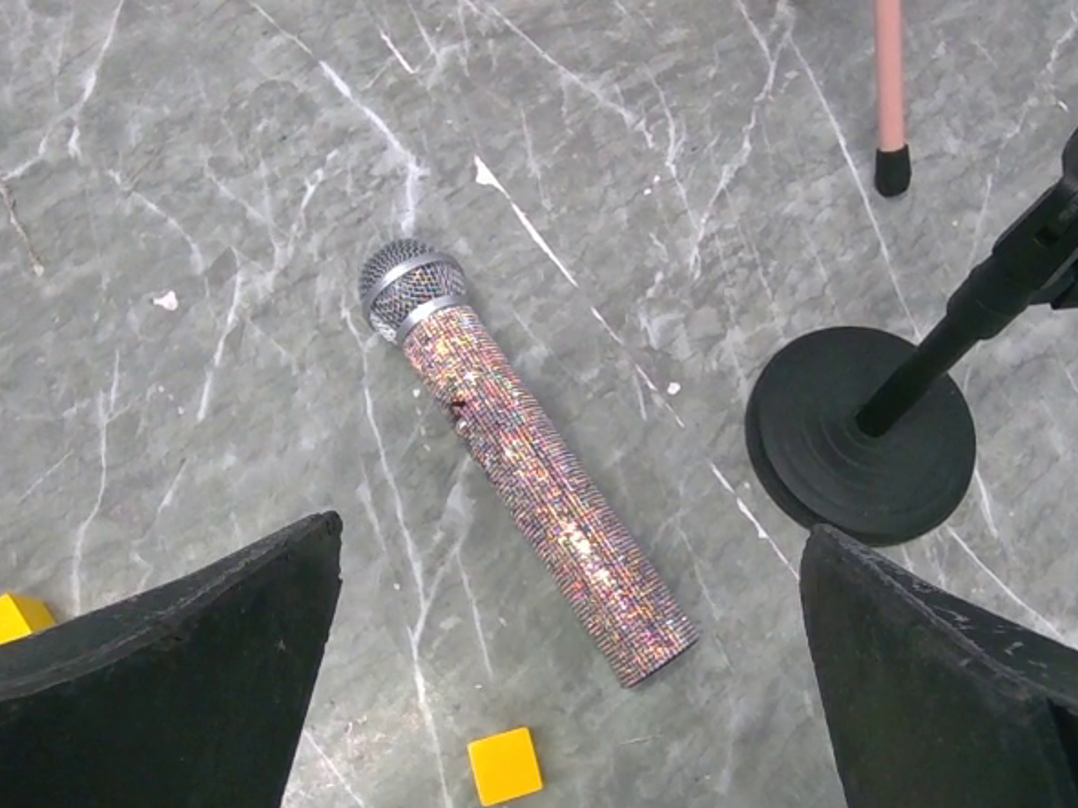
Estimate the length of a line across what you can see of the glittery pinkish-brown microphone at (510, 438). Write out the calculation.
Physical span ≈ 22.2 cm
Edges: (384, 249), (662, 665)
Apparent span = sqrt((662 - 384)^2 + (665 - 249)^2) = 500 px
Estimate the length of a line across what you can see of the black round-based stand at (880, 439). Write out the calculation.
Physical span ≈ 11.4 cm
Edges: (750, 403), (973, 465)
Apparent span = sqrt((973 - 750)^2 + (465 - 403)^2) = 231 px
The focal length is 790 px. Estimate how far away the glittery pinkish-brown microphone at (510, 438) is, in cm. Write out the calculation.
Distance = focal length * physical span / apparent span = 790 * 22.2 / 500 = 35.1 cm
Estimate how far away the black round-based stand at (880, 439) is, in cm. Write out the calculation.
Distance = focal length * physical span / apparent span = 790 * 11.4 / 231 = 39.0 cm
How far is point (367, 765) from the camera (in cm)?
32.7
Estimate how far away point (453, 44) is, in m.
0.470
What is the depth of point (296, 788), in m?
0.322
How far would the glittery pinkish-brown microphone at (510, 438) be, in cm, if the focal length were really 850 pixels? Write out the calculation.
Distance = focal length * physical span / apparent span = 850 * 22.2 / 500 = 37.7 cm
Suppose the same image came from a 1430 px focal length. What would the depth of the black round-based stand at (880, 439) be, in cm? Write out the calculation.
Distance = focal length * physical span / apparent span = 1430 * 11.4 / 231 = 70.6 cm
